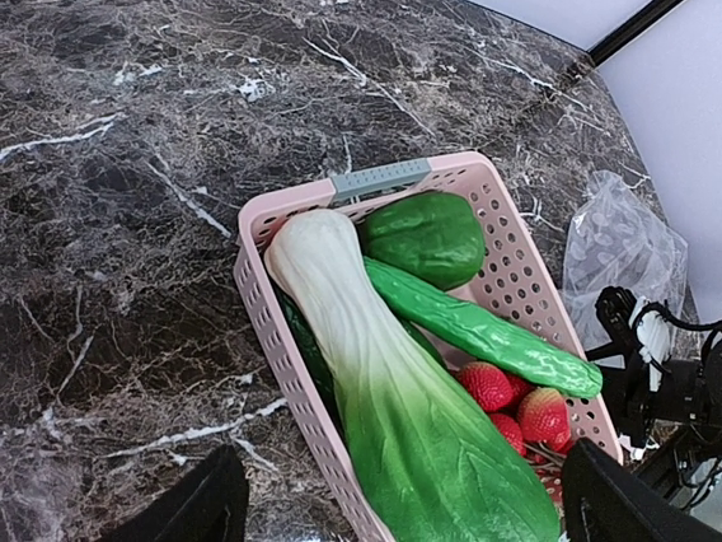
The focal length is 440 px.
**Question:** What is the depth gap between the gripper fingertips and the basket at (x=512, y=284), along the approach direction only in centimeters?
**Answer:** 24.2 cm ahead.

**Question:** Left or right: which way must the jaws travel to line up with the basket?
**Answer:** Right, no doubt.

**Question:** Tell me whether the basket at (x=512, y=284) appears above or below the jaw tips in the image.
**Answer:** The basket at (x=512, y=284) appears above the jaw tips in the image.

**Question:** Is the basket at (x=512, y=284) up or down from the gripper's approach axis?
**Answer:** Move down.

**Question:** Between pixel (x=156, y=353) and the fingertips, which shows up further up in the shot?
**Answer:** In the shot, pixel (x=156, y=353) appears further up.

